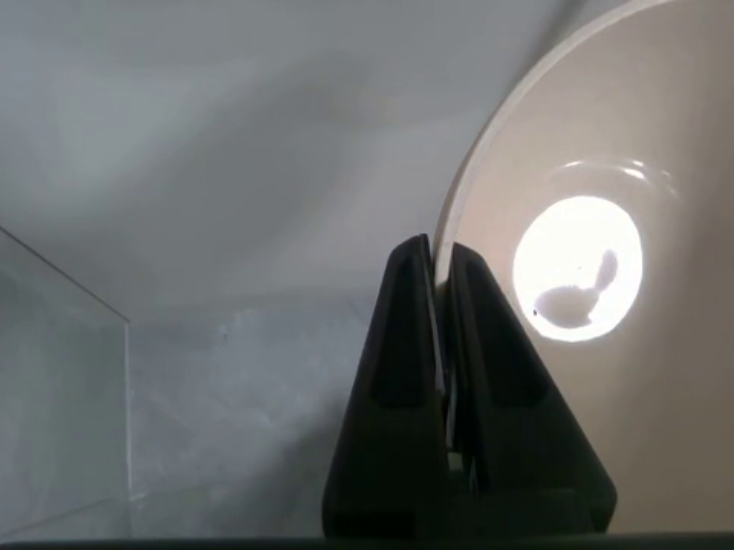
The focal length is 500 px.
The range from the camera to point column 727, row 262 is 17.3 cm.
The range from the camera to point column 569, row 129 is 16.0 cm.
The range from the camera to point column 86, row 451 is 57.8 cm.
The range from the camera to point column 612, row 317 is 18.5 cm.
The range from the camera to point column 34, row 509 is 44.5 cm.
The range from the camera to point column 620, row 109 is 15.8 cm.
